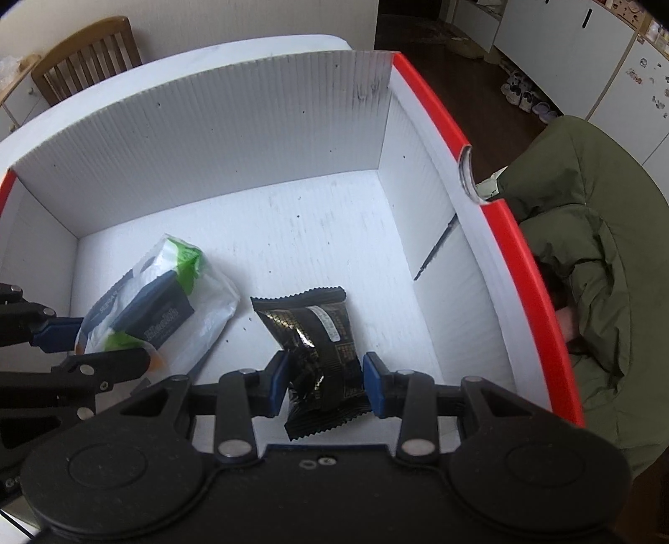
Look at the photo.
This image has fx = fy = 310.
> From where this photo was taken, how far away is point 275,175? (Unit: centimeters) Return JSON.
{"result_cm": 22.3}
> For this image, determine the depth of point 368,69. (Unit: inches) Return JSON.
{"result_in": 6.0}
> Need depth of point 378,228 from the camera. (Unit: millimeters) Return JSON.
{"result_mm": 219}
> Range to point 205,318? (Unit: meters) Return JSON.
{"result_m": 0.175}
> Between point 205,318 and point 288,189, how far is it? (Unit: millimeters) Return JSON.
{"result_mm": 116}
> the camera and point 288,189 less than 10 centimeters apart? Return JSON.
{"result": false}
